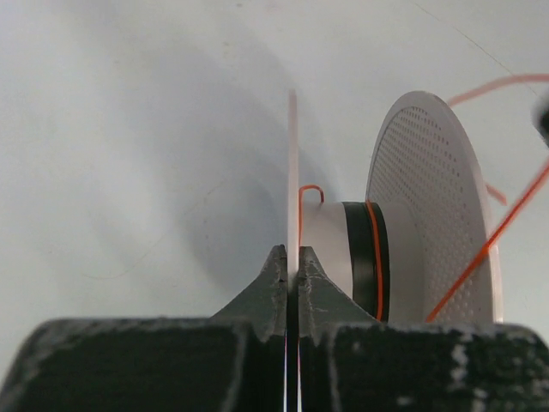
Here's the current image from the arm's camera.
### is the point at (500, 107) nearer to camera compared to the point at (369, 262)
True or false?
False.

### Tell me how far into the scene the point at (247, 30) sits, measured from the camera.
Around 389 mm.

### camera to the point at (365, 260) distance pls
Around 164 mm.

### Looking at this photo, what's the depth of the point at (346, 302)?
Around 87 mm.

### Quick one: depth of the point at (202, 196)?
Around 364 mm.

